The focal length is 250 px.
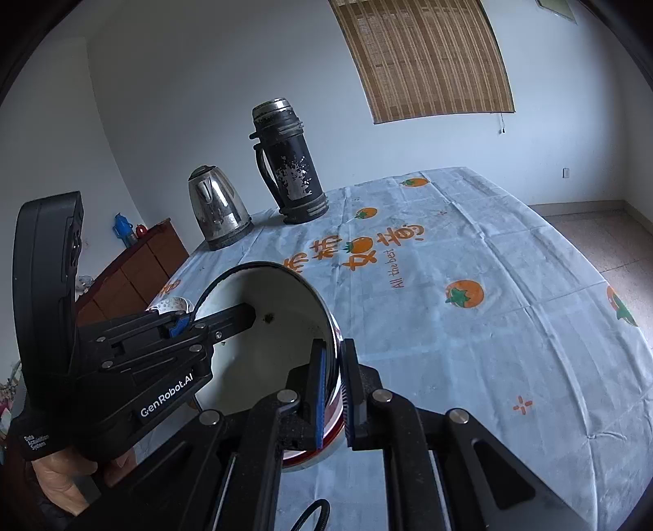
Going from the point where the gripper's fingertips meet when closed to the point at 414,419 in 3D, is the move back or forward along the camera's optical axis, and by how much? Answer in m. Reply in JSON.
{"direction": "back", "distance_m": 0.064}

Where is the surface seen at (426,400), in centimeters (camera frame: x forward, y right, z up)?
(20.4, 9.1, -11.2)

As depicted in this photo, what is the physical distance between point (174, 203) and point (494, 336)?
8.785 ft

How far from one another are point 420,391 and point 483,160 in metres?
2.013

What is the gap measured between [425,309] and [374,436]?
0.254 m

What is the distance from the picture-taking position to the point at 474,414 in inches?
6.89

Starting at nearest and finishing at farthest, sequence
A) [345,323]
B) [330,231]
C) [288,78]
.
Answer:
[345,323]
[330,231]
[288,78]

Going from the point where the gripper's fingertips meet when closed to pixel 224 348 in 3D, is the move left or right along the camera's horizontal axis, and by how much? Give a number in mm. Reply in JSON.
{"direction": "left", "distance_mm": 72}

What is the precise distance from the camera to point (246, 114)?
60.66 inches

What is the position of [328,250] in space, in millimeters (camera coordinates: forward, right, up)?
(482, -1, 59)

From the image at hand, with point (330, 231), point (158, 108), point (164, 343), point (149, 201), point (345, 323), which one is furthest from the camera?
point (149, 201)

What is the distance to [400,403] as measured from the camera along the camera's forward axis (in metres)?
0.074

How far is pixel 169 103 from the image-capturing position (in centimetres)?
144.6

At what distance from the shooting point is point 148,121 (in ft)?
5.055

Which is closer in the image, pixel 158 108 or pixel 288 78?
pixel 288 78

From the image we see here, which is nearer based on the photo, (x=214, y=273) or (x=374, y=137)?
(x=214, y=273)

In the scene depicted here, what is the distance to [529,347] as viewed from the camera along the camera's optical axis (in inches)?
7.84

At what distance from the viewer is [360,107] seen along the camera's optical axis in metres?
1.461

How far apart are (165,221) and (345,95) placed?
6.877 ft

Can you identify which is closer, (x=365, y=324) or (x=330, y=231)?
(x=365, y=324)

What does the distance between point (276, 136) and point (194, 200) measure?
1.041 ft

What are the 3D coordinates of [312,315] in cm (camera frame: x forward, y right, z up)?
(14.2, -0.9, -2.0)

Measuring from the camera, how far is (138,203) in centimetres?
211.2

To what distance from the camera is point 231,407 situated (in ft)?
0.464

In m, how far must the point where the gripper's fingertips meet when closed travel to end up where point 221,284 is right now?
0.081

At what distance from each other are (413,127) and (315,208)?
1.423 meters

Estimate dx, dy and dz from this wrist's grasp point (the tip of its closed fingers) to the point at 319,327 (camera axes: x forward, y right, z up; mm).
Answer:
(10, -7, 10)
